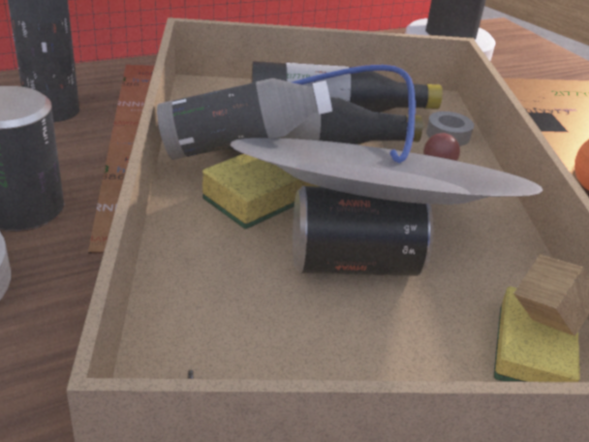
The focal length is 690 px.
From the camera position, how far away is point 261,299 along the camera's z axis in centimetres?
56.4

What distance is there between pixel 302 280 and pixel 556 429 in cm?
23.7

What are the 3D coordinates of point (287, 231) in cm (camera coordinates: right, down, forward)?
(-0.7, 1.0, 64.4)

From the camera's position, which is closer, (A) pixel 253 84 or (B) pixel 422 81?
(A) pixel 253 84

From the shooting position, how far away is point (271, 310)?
0.56m

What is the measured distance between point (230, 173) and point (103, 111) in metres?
0.24

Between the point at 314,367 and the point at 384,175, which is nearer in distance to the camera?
the point at 314,367

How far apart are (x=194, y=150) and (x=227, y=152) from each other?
8.7 cm

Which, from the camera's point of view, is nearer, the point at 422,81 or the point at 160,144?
the point at 160,144

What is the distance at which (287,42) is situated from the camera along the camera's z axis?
88.8 cm

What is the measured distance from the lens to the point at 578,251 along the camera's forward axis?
0.60 metres

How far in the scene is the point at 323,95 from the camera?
0.66 meters

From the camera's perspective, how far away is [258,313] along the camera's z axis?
55.1 cm

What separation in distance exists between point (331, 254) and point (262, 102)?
17.9 centimetres

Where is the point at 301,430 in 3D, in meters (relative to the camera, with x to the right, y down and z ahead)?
(0.004, 0.127, 0.418)

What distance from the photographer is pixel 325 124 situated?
732 mm

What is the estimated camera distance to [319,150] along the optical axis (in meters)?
0.69
